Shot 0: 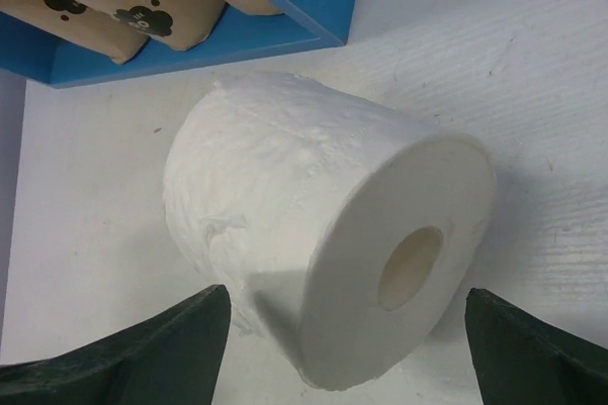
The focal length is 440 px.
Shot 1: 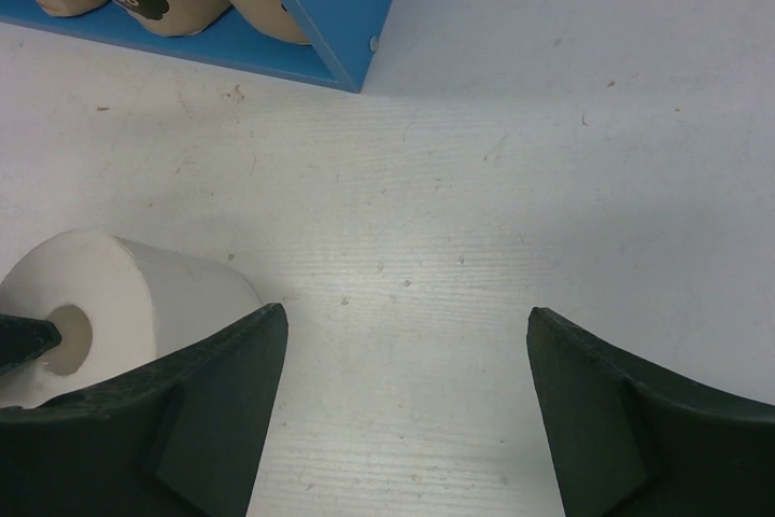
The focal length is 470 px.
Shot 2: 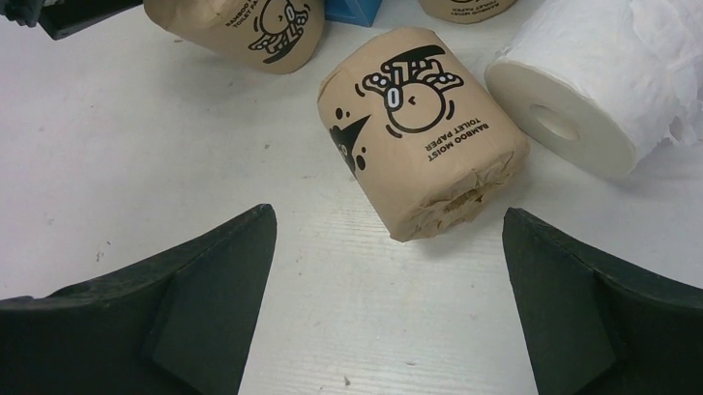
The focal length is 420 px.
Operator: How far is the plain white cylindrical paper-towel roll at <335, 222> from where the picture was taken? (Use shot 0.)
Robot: About 128mm.
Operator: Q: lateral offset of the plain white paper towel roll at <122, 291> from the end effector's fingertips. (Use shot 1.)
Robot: Left: 141mm.
